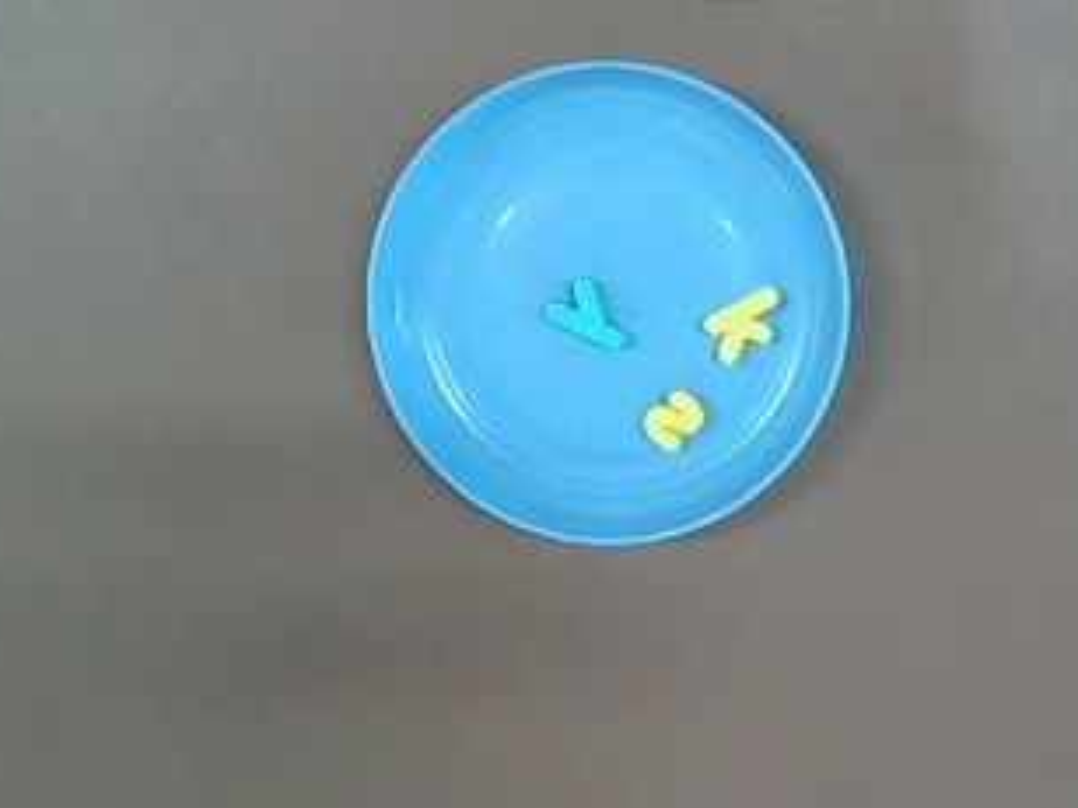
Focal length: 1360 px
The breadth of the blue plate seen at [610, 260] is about 19.7 cm.
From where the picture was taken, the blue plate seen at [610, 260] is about 56.9 cm away.
